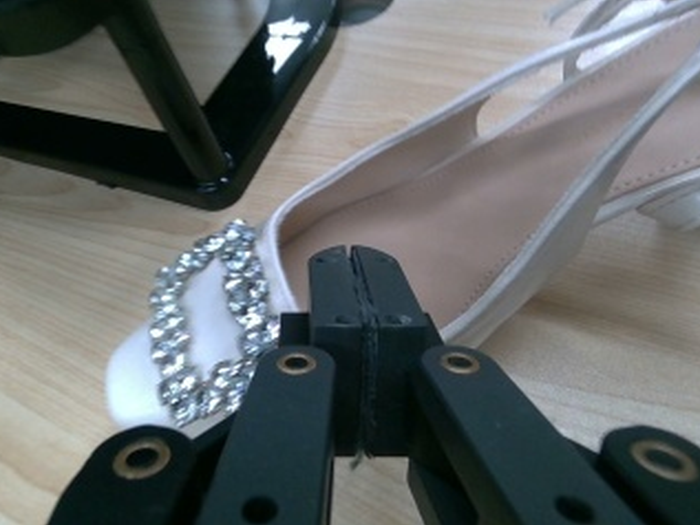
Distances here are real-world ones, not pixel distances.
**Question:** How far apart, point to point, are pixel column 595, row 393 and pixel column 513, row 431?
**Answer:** About 10.4 cm.

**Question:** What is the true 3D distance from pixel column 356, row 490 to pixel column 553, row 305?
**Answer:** About 8.6 cm.

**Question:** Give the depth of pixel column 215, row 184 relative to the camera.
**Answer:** About 19.7 cm.

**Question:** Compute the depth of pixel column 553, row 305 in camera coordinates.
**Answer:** About 16.3 cm.

